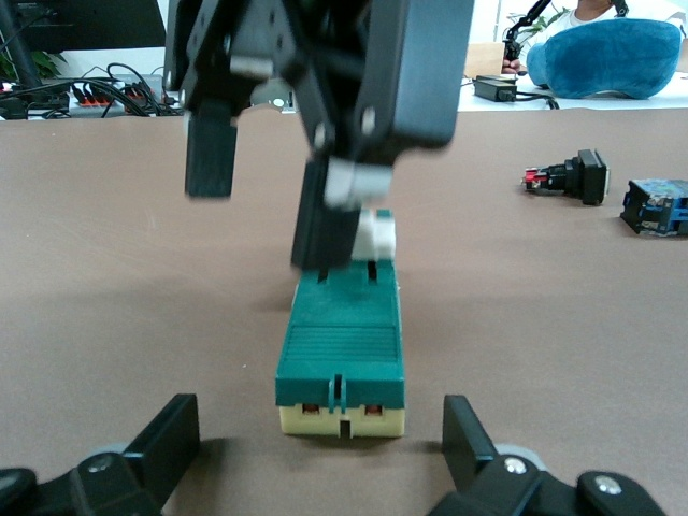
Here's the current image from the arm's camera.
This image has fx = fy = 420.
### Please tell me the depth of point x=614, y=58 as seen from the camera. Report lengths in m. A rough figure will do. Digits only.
0.79

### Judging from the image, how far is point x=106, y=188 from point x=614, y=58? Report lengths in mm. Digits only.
893

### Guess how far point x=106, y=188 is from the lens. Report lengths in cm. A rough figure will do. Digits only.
38

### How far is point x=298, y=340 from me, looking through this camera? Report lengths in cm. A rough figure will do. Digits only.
15

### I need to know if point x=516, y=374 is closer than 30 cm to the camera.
Yes.

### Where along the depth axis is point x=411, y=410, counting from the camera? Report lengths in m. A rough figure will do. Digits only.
0.16

